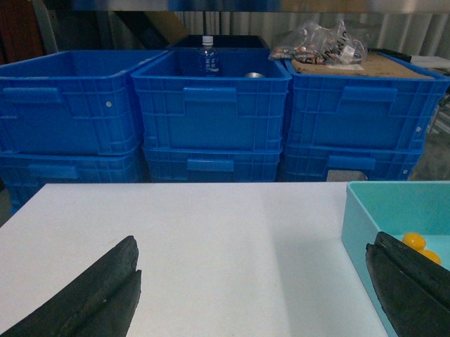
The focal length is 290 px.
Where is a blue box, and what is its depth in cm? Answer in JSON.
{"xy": [232, 111], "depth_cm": 57.8}
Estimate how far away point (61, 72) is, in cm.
78.9
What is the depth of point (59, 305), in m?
0.071
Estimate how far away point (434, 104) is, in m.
0.595
